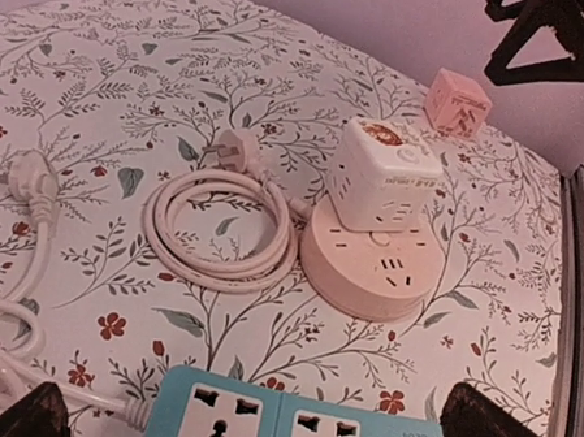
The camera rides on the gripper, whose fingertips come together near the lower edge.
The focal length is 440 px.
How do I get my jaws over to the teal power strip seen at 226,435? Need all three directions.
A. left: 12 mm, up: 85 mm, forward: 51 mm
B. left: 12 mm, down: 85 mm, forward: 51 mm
B
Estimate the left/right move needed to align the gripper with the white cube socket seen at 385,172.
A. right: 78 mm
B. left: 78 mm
A
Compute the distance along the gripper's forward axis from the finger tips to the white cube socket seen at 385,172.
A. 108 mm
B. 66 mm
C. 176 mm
C
